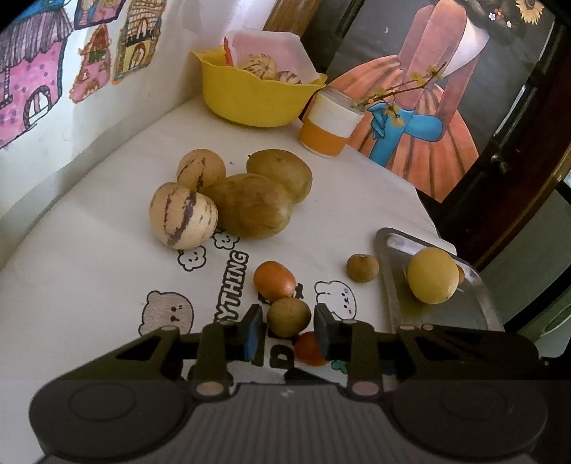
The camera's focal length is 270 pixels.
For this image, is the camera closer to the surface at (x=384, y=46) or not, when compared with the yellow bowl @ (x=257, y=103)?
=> Nope
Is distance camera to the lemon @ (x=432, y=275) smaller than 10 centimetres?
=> Nope
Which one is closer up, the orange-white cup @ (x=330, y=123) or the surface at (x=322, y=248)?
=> The surface at (x=322, y=248)
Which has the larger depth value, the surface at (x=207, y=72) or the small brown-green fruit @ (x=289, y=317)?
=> The surface at (x=207, y=72)
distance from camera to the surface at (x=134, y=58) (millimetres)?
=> Around 162 millimetres
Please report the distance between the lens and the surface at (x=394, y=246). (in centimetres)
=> Around 30.3 centimetres
